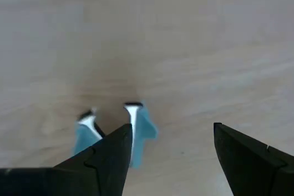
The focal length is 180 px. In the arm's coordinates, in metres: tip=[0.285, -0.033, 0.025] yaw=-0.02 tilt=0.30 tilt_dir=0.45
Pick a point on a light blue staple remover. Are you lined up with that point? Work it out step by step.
Light blue staple remover: pixel (137, 129)
Going straight down, the gripper lands at: (158, 114)
Error right in the picture ≈ -0.017 m
Error up in the picture ≈ -0.008 m
Picture right, in the arm's axes = (cos(yaw), sin(yaw)) = (cos(-0.02), sin(-0.02)) = (1.000, -0.020)
Picture up, in the arm's axes = (-sin(yaw), cos(yaw)) = (0.020, 1.000)
Move = error right × picture right + error up × picture up = -0.017 × (1.000, -0.020) + (-0.008) × (0.020, 1.000) = (-0.017, -0.008) m
New position = tip + move = (0.285, -0.033) + (-0.017, -0.008) = (0.268, -0.041) m
Distance to move = √((-0.017)² + (-0.008)²) = 0.019 m
Lined up (within 0.02 m)? 0.019 < 0.02, so yes
